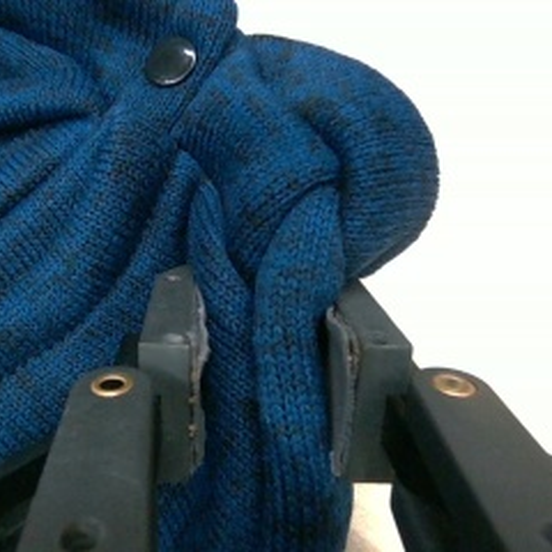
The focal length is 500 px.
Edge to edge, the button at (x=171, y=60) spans 10 millimeters.
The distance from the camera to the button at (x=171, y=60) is 95 millimeters.
